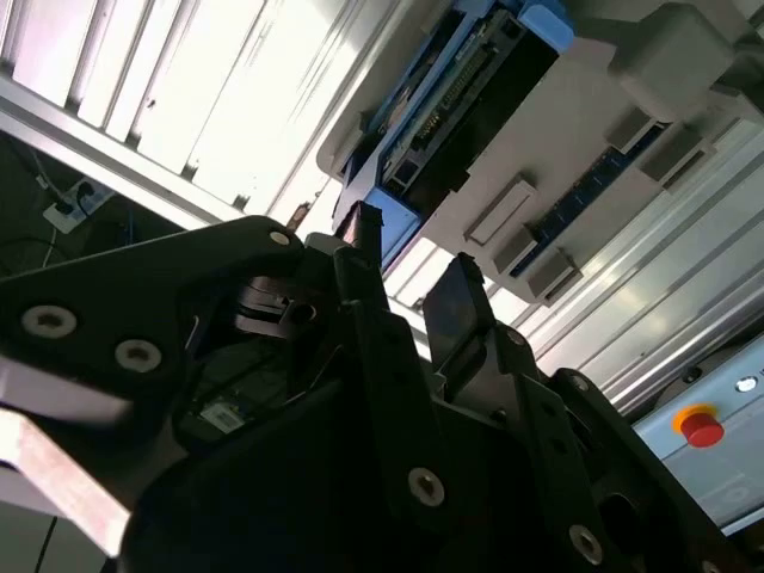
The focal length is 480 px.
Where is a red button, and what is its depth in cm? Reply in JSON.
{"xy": [704, 432], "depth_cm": 38.2}
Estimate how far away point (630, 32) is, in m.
0.166
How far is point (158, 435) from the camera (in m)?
0.071
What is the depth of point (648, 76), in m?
0.159
